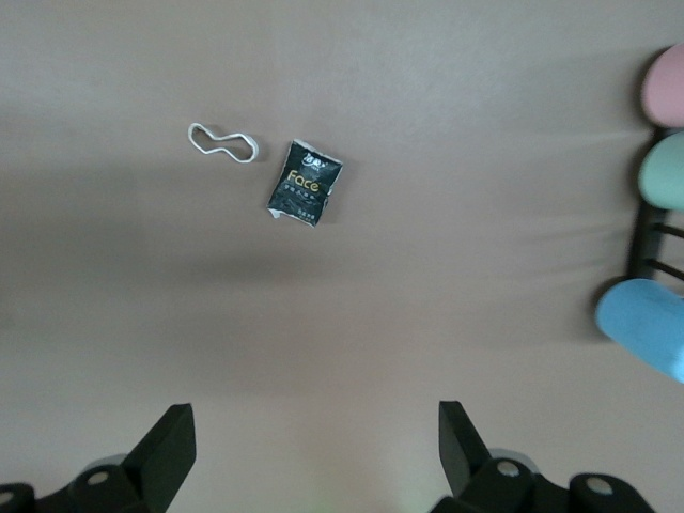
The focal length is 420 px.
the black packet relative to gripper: Left: 2.0 cm; up: 11.3 cm; forward: 25.3 cm.
